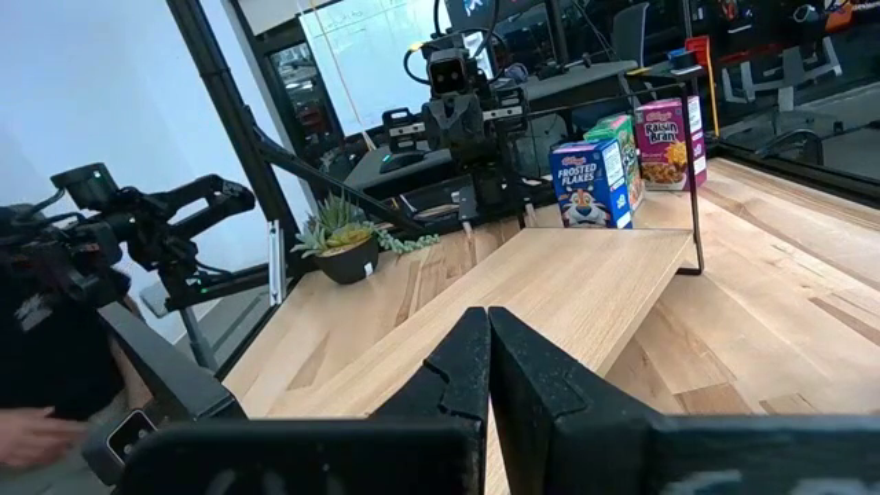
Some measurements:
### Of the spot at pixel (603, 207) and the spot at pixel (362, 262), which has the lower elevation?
It's the spot at pixel (362, 262).

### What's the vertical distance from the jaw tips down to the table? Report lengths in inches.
I'd estimate 7.6 inches.

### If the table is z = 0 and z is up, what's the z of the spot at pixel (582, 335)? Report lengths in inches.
It's 1.8 inches up.

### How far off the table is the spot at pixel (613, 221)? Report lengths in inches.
It's 1.1 inches up.

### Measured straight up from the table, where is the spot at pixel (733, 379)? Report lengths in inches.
Its height is 0.0 inches.

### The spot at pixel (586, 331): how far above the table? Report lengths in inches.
It's 1.8 inches up.

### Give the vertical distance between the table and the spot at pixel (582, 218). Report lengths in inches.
It's 1.3 inches up.

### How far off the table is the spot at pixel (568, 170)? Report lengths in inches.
It's 3.8 inches up.

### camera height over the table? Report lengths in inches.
It's 10.0 inches up.

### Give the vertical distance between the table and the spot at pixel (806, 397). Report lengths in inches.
Its height is 0.0 inches.

